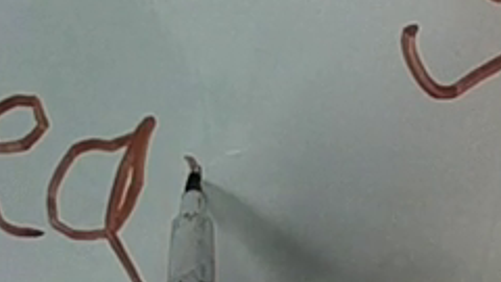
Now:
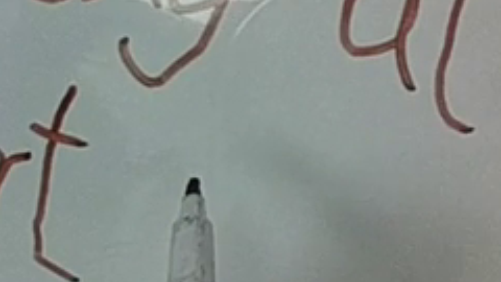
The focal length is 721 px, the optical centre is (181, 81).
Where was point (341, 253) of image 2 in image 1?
out of view
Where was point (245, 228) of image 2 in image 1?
out of view
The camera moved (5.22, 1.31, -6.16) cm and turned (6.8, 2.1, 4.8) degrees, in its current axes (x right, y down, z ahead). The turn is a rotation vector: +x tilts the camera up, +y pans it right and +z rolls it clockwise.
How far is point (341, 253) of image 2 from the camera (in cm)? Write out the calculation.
In image 1: out of view, so can't triangulate
Depth ≈ 18.8 cm
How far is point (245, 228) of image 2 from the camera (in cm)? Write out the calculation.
In image 1: out of view, so can't triangulate
Depth ≈ 19.3 cm
